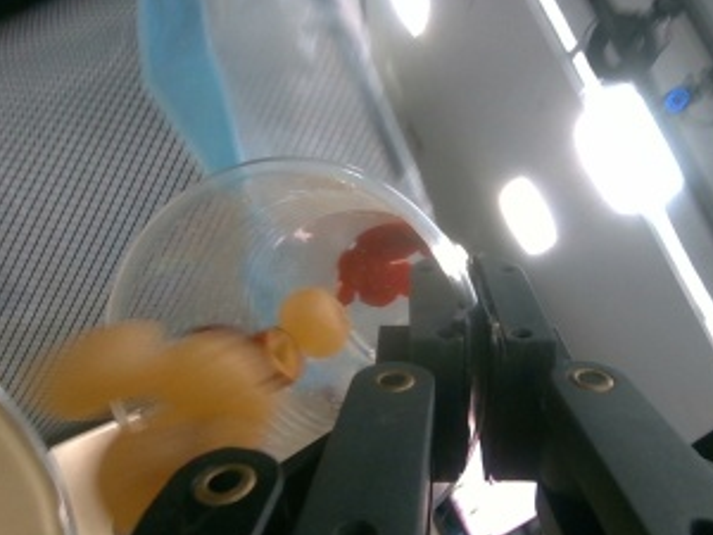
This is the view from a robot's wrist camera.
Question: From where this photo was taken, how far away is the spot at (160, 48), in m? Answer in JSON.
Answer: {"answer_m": 0.172}

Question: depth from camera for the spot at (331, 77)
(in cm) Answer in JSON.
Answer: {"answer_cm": 18.3}

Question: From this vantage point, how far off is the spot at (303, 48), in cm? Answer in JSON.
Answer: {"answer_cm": 17.8}

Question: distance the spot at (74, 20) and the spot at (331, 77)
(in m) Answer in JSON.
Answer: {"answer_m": 0.113}

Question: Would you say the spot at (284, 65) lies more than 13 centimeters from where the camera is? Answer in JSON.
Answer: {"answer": true}

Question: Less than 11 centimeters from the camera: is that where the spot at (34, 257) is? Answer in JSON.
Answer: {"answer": false}

